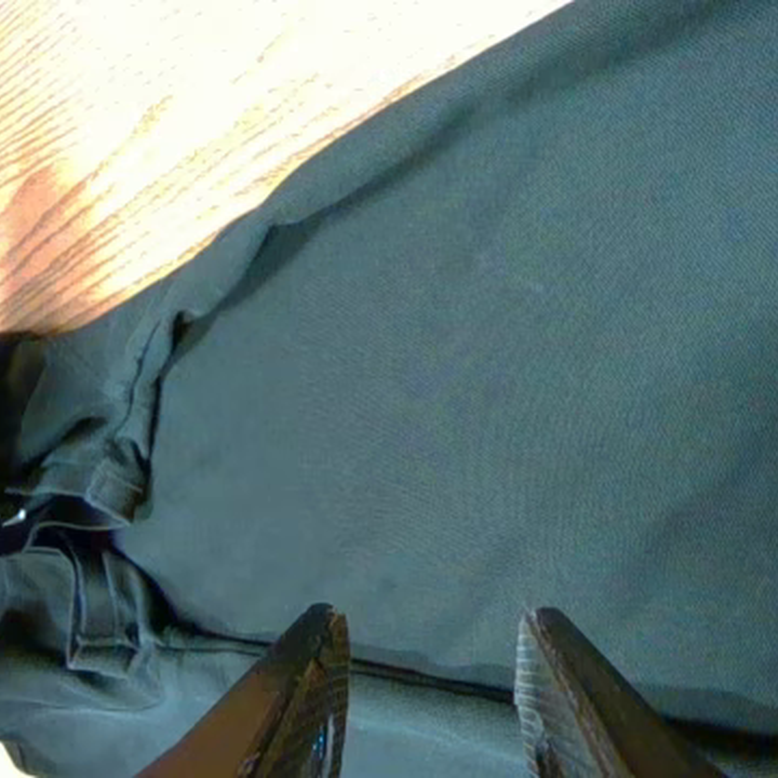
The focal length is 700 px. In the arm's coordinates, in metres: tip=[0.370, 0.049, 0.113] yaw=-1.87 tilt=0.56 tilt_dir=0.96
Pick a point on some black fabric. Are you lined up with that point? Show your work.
Black fabric: at (645, 353)
Where the gripper would land: (655, 416)
Gap right in the image ≈ -0.004 m
Gap up in the image ≈ 0.017 m
Image right, in the arm's axes = (cos(yaw), sin(yaw)) = (cos(-1.87), sin(-1.87)) = (-0.295, -0.956)
Image up, in the arm's axes = (-sin(yaw), cos(yaw)) = (0.956, -0.295)
Move = gap right · image right + gap up · image up = -0.004 · (-0.295, -0.956) + 0.017 · (0.956, -0.295) = (0.017, -0.001) m
Goal = tip + move = (0.370, 0.049) + (0.017, -0.001) = (0.387, 0.048) m
Length of the move = √(0.017² + (-0.001)²) = 0.017 m
Lined up (within 0.02 m)? 0.017 < 0.02, so yes
